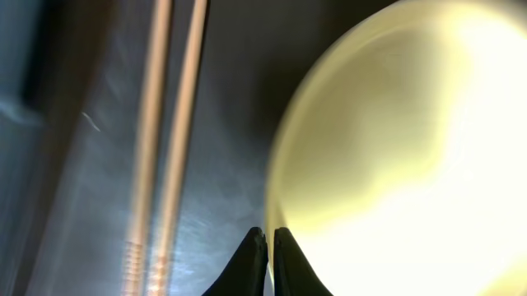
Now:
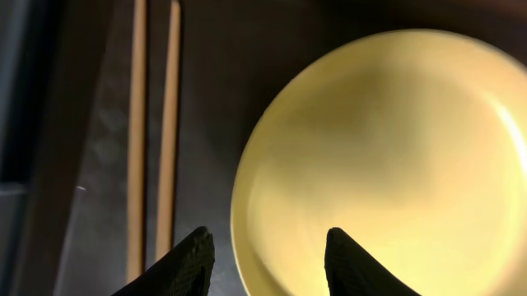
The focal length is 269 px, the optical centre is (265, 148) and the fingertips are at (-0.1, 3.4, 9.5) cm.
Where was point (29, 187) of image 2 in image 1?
[47, 121]
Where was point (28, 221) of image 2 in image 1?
[42, 154]
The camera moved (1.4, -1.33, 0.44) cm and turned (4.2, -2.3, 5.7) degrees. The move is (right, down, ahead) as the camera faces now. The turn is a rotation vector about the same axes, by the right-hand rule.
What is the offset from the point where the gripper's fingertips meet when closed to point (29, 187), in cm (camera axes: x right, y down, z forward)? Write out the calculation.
Match in image 1: (47, 121)
Lens distortion: small
Without the rotation = (47, 121) rotated by (-4.2, 2.3, -5.7) degrees = (64, 162)
Shift in x = 64 - 29 = 35 px
Pixels from centre = 64 - 265 = -201 px
Depth = (focal length · move right - pixels from centre · move ahead) / shift = (269 · 1.4 - (-201) · 0.44) / 35 = (376.6 - (-88.44)) / 35 = 465.04 / 35 = 13.3 cm
Right of the camera ≈ -11.9 cm
Down from the camera ≈ 1.9 cm
From the fingertips = (right, down, depth) - fingertips = (-11.9, 1.9, 13.3) - (-0.1, 3.4, 9.5) = (-11.8, -1.5, 3.8) cm
Is that point where the fingertips would close? no
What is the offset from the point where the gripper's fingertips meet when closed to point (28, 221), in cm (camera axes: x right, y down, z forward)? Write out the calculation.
Match in image 1: (42, 154)
Lens distortion: small
Without the rotation = (42, 154) rotated by (-4.2, 2.3, -5.7) degrees = (61, 194)
Shift in x = 61 - 28 = 33 px
Pixels from centre = 61 - 265 = -204 px
Depth = (focal length · move right - pixels from centre · move ahead) / shift = (269 · 1.4 - (-204) · 0.44) / 33 = (376.6 - (-89.76)) / 33 = 466.36 / 33 = 14.1 cm
Right of the camera ≈ -12.6 cm
Down from the camera ≈ 3.9 cm
From the fingertips = (right, down, depth) - fingertips = (-12.6, 3.9, 14.1) - (-0.1, 3.4, 9.5) = (-12.5, 0.5, 4.6) cm
Is that point where the fingertips would close? no
